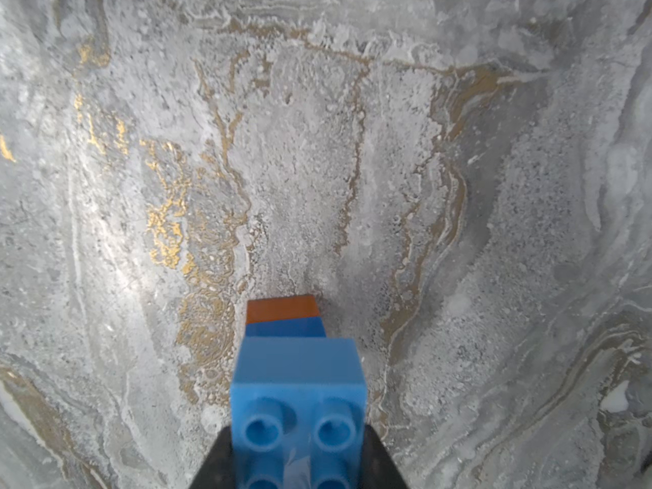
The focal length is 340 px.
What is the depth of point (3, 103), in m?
0.124
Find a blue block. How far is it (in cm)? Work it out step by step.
Pixel: (300, 381)
Edges: (234, 449), (361, 449)
Apparent size = 361 - 234 = 127 px
Real size ≈ 3.0 cm
Depth = focal length · real size / apparent size = 340 · 3.0 / 127 = 8.0 cm
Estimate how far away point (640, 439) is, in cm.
22.2
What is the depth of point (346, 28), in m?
0.130
